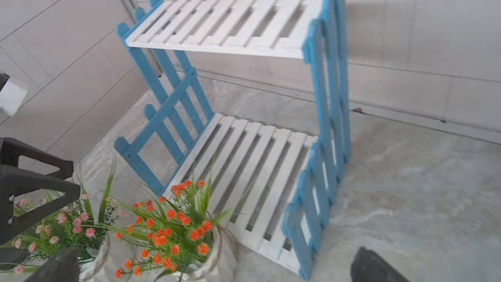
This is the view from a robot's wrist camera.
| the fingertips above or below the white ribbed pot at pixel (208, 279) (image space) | above |
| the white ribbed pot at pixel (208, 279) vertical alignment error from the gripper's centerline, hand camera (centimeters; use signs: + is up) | -28.2 |
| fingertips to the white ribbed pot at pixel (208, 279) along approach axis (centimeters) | 17.6 |
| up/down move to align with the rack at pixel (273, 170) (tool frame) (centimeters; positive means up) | -25.0 |
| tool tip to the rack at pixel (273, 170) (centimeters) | 43.9 |
